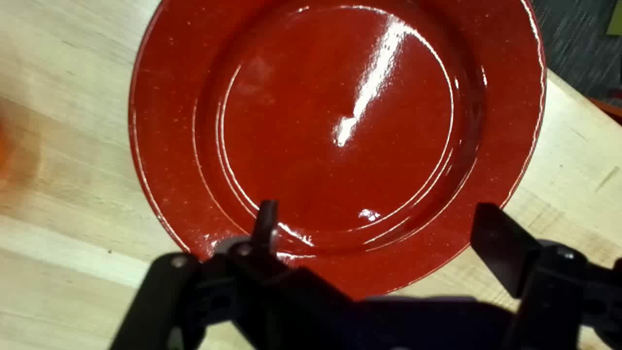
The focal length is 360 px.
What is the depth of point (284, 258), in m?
0.26
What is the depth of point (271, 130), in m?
0.23
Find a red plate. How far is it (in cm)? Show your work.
Location: (336, 160)
Edge pixels: (131, 148), (534, 148)
Apparent size = 534 - 131 = 403 px
Physical size ≈ 24.6 cm
Depth = focal length · physical size / apparent size = 360 · 24.6 / 403 = 22.0 cm
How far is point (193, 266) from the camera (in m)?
0.10
